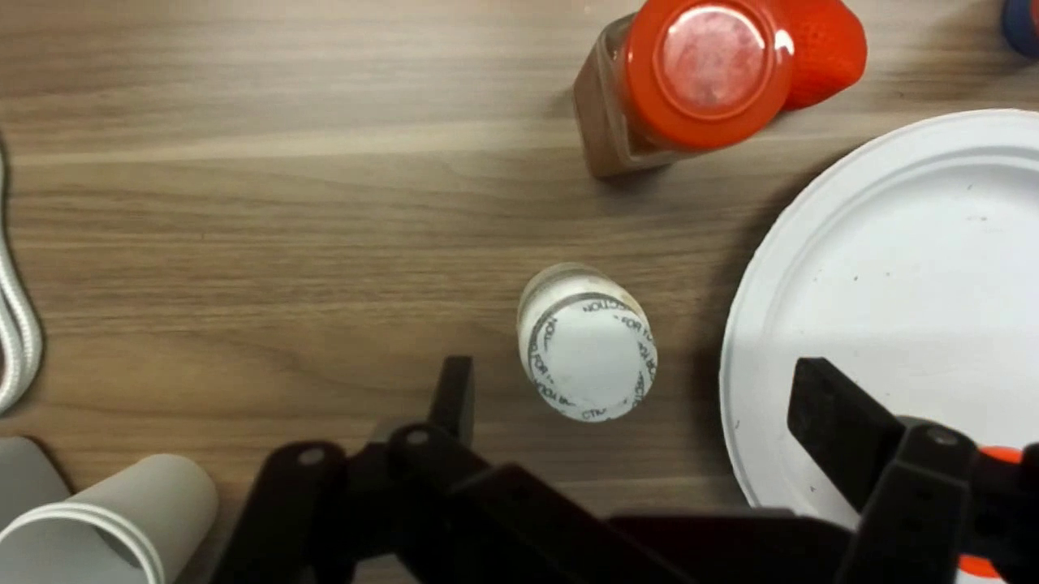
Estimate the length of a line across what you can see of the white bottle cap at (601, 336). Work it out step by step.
Physical span ≈ 4.1 cm
Edges: (523, 362), (647, 321)
Span in the image = √((647 - 523)² + (362 - 321)²) = 131 px
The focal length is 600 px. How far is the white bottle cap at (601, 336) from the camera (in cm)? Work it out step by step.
Depth = focal length · physical span / span in the image = 600 · 4.1 / 131 = 18.8 cm
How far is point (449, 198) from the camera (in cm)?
25.8
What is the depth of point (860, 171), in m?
0.240
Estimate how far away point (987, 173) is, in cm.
24.8
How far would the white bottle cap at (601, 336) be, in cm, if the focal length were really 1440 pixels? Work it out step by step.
Depth = focal length · physical span / span in the image = 1440 · 4.1 / 131 = 45.1 cm
